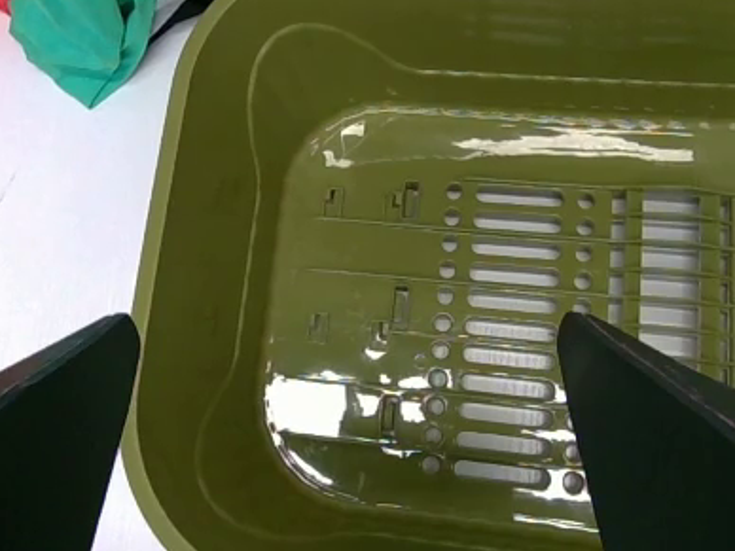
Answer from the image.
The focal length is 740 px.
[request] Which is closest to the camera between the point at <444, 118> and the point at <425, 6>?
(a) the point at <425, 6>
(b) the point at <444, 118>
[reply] (a)
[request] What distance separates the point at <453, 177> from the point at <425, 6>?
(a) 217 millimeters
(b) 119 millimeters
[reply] (b)
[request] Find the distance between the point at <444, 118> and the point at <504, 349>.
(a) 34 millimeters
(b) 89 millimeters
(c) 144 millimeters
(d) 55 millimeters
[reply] (c)
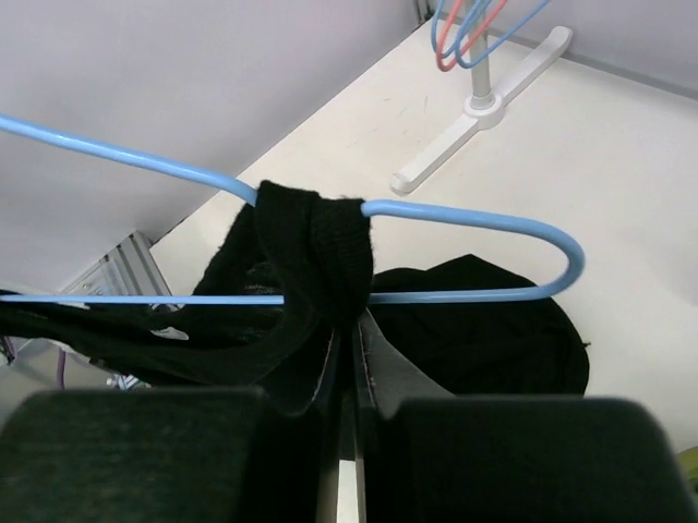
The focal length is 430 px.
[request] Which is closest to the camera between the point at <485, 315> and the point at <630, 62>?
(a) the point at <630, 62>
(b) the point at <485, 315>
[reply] (b)
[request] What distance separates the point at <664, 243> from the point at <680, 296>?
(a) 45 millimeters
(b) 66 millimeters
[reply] (b)
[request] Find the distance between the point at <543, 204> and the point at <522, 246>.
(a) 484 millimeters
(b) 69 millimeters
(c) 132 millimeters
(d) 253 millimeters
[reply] (b)
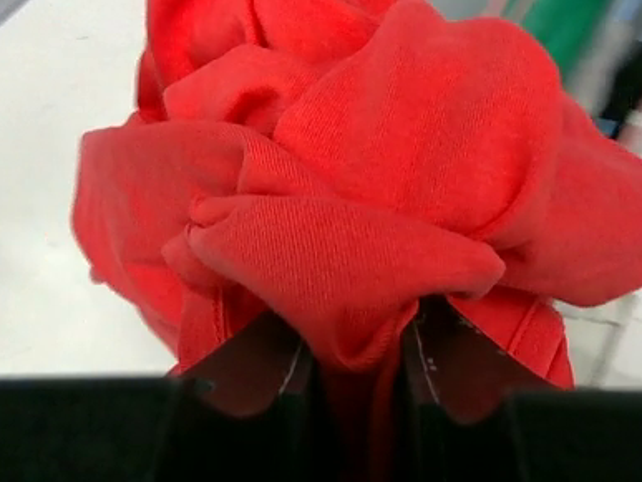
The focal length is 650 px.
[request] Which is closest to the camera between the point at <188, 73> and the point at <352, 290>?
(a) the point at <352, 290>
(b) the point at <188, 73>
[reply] (a)
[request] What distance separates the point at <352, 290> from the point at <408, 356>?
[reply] 12 millimeters.
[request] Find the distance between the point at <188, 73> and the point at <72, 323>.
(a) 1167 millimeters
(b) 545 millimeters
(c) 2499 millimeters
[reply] (b)
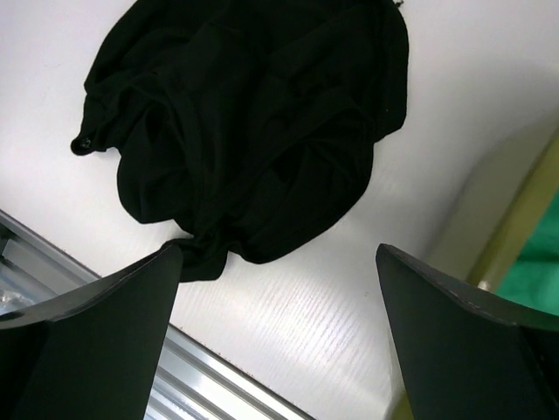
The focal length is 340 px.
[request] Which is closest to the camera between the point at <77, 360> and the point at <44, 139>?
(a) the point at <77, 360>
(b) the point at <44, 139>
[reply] (a)
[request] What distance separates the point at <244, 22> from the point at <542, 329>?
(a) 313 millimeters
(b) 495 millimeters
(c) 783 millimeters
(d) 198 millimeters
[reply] (a)
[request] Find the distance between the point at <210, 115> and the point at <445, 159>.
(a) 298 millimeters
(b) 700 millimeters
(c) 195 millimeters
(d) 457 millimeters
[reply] (c)
